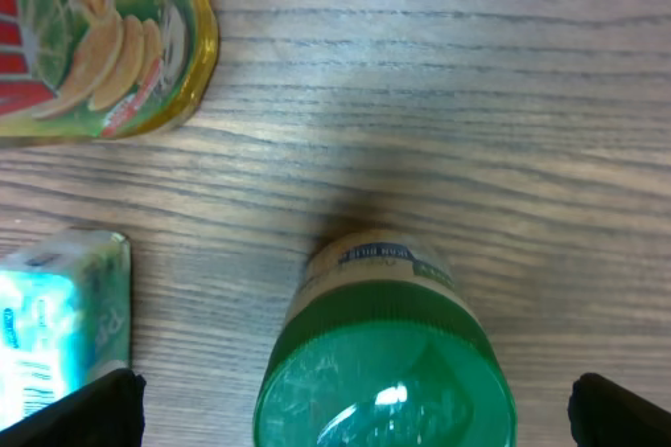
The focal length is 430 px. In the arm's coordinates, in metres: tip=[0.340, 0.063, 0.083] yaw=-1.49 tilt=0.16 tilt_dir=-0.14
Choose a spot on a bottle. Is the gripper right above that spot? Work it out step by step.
Bottle: at (386, 401)
Going straight down, the gripper lands at: (364, 386)
Offset right in the image ≈ 0.006 m
Offset up in the image ≈ -0.003 m
Image right, in the arm's axes = (cos(yaw), sin(yaw)) = (cos(-1.49), sin(-1.49)) = (0.081, -0.997)
Image up, in the arm's axes = (-sin(yaw), cos(yaw)) = (0.997, 0.081)
Move = offset right × image right + offset up × image up = 0.006 × (0.081, -0.997) + (-0.003) × (0.997, 0.081) = (-0.003, -0.006) m
Target = tip + move = (0.340, 0.063) + (-0.003, -0.006) = (0.337, 0.057) m
Distance to move = √((-0.003)² + (-0.006)²) = 0.007 m
Lined up (within 0.02 m)? 0.007 < 0.02, so yes
